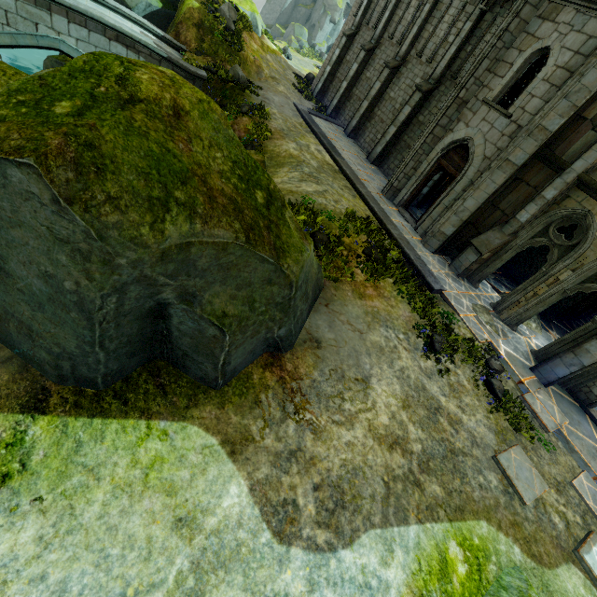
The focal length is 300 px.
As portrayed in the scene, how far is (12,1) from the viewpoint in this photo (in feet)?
37.6

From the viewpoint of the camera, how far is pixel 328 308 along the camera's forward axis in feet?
26.7

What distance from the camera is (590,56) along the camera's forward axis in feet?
29.4

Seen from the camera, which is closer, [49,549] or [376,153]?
[49,549]

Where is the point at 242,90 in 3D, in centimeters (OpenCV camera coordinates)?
(-297, -1093, 1572)

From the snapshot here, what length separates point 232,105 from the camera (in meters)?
15.5

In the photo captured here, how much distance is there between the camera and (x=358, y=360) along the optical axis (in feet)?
24.1

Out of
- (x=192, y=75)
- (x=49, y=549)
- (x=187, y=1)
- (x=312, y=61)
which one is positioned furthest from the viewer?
(x=312, y=61)

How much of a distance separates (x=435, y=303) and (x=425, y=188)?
8307 millimetres

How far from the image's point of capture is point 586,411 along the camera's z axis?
384 inches

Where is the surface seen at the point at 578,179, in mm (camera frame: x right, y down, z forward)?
(9163, -3888, 9758)

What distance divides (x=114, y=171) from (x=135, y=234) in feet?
2.50

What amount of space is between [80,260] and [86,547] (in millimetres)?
3294

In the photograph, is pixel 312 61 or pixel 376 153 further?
pixel 312 61

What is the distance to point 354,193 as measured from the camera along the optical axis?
14.1 meters

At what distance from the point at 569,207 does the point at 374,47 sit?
16487 millimetres

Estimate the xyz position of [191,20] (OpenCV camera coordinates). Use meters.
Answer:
(-6.07, -15.83, 16.97)

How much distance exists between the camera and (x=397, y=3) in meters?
17.8

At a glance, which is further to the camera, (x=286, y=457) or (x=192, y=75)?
(x=192, y=75)

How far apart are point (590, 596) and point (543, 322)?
10.6 meters

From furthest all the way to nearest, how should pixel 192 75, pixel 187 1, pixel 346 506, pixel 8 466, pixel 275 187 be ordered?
pixel 187 1 > pixel 192 75 > pixel 275 187 > pixel 346 506 > pixel 8 466

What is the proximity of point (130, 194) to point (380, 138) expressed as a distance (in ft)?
58.1

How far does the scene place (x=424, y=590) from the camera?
4.75 metres
